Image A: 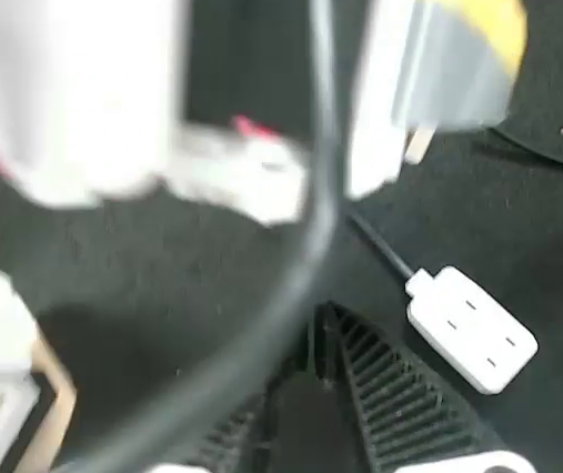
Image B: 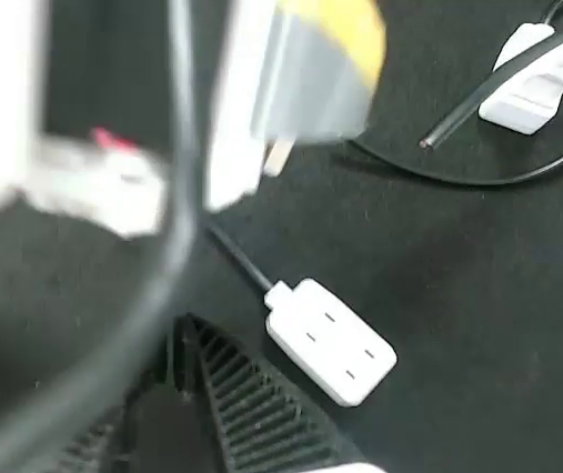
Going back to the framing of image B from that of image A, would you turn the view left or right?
right
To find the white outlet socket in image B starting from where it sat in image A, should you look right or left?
left
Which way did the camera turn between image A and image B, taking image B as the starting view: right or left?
left
